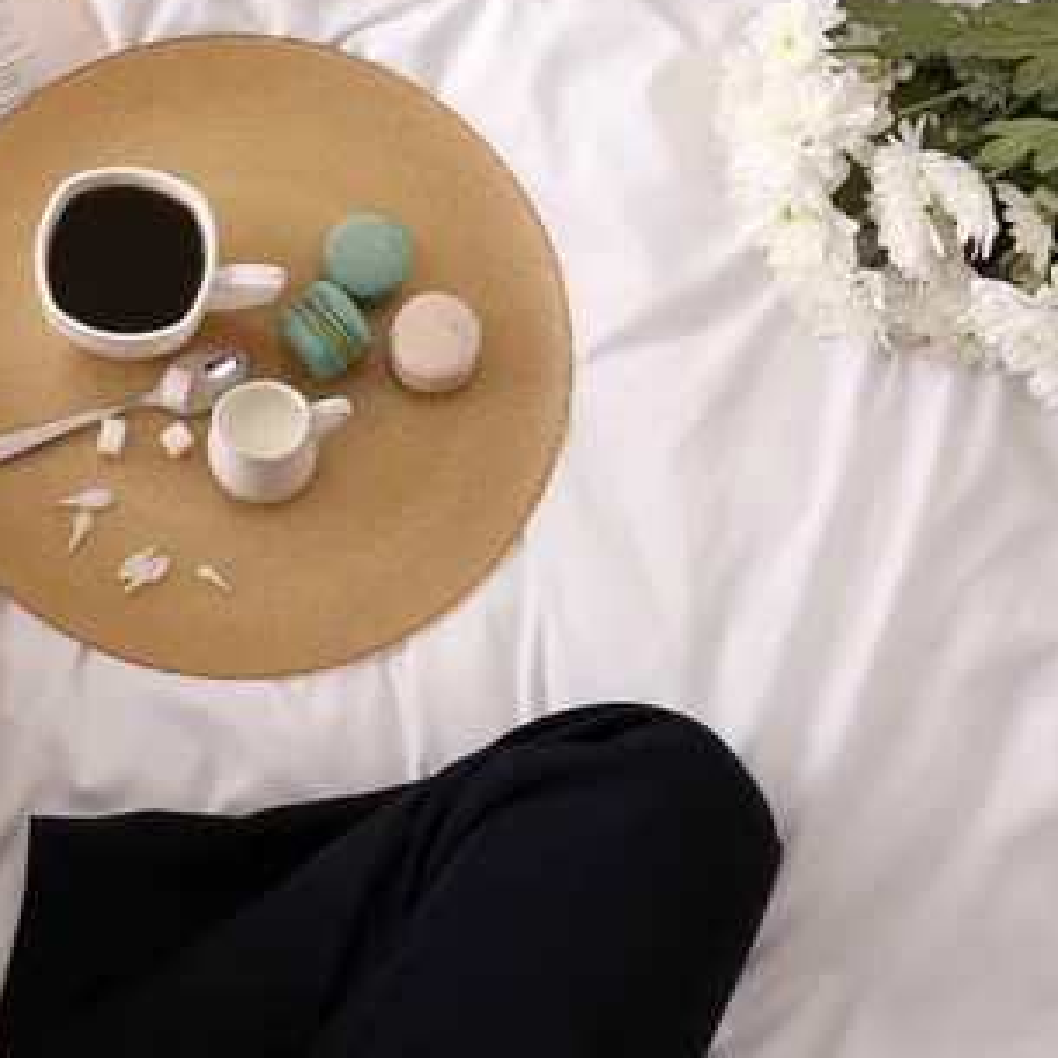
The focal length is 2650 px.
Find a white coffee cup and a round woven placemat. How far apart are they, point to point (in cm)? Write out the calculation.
White coffee cup: at (206, 293), depth ≈ 131.3 cm
Round woven placemat: at (268, 213), depth ≈ 139.8 cm
Difference across the image ≈ 5.6 cm
Depth difference = 139.8 - 131.3 = 8.5 cm
Distance = √(difference across the image² + depth difference²) = √(5.6² + 8.5²) = 10.2 cm
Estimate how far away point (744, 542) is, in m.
1.35
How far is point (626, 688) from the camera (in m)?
1.34
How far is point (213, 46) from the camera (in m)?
1.45
